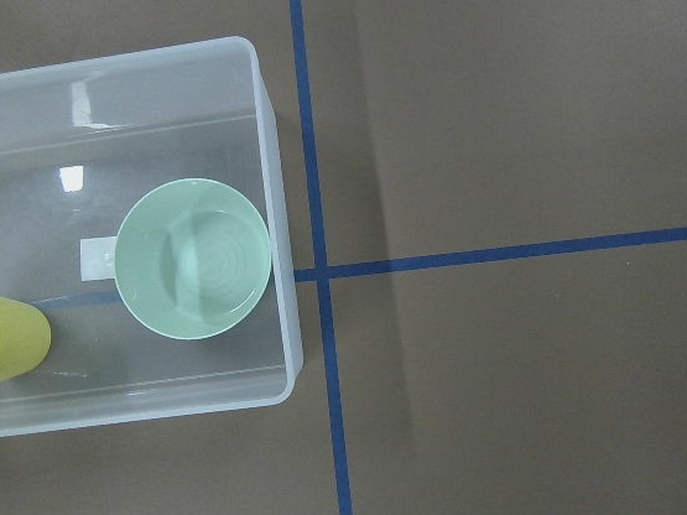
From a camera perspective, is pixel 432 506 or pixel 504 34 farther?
pixel 504 34

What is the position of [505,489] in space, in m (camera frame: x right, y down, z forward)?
(0.125, 0.178, 0.438)

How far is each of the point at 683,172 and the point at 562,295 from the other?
0.454ft

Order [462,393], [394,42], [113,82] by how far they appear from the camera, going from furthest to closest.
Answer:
[394,42], [462,393], [113,82]

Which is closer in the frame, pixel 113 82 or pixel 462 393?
pixel 113 82

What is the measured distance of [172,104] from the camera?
467 millimetres

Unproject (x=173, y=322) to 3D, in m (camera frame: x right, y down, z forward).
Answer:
(-0.134, 0.051, 0.460)

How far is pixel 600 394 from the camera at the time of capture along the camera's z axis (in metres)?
0.439

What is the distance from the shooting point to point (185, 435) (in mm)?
463

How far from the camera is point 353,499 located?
1.466 feet

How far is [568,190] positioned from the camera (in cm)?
45.7

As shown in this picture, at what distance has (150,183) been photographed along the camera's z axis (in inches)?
19.25

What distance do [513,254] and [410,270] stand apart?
0.083 m

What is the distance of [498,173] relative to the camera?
463mm

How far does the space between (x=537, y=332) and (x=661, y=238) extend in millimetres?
123

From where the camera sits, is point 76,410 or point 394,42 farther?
point 394,42

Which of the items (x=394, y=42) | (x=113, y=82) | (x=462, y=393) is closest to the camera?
(x=113, y=82)

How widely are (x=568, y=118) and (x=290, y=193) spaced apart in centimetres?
23.5

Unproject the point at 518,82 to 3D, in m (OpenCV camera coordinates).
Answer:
(0.143, -0.144, 0.469)

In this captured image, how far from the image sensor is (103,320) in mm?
480

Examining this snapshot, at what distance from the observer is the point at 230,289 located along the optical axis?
0.474 m

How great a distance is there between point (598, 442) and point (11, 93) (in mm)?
505

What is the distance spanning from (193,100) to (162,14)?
0.100m
